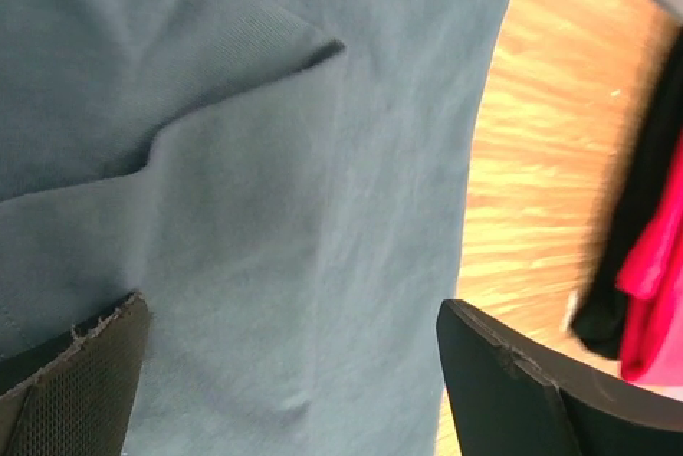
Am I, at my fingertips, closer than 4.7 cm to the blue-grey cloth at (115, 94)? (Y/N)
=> N
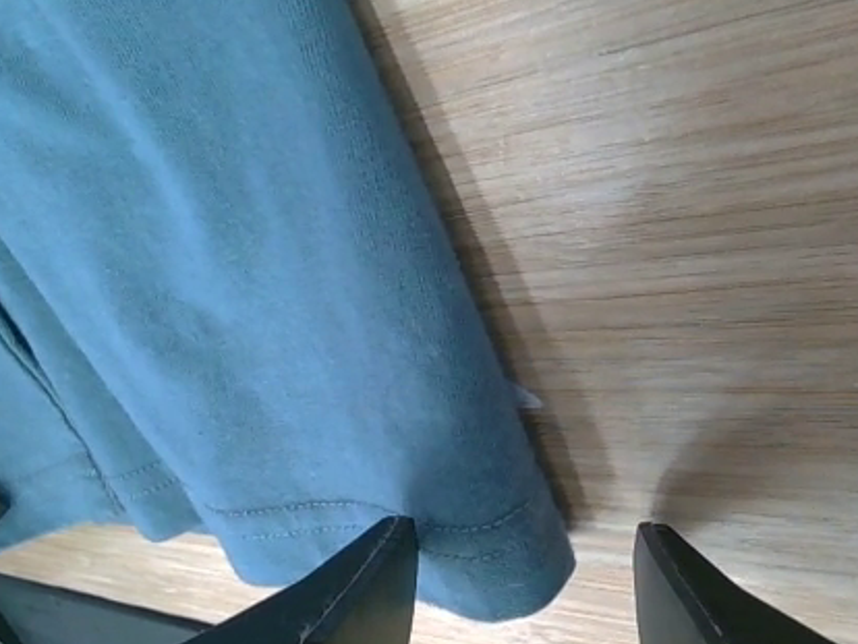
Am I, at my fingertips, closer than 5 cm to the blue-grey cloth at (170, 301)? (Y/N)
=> N
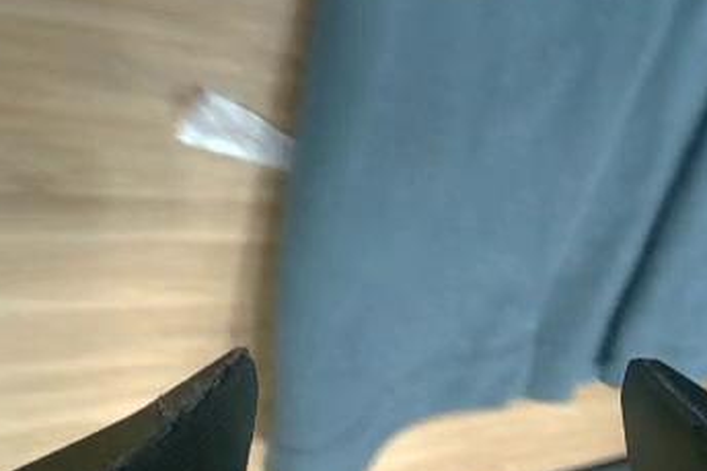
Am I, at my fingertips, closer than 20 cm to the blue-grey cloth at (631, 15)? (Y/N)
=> Y
